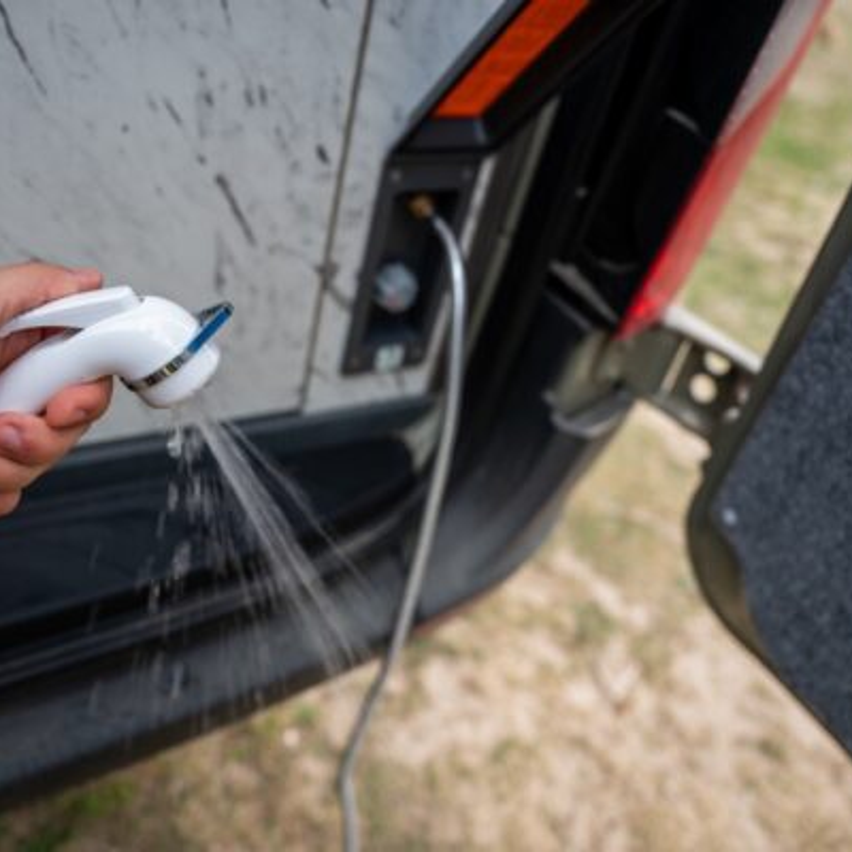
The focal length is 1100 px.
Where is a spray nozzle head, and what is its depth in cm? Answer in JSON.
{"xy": [186, 363], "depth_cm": 51.1}
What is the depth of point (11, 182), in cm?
58.7
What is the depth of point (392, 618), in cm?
83.7
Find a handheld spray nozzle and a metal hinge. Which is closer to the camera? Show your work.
Handheld spray nozzle: pixel (67, 361), depth: about 50.7 cm
Metal hinge: pixel (663, 378), depth: about 87.3 cm
Compare the depths: 50.7 < 87.3
Answer: handheld spray nozzle
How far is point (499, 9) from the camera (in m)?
0.599
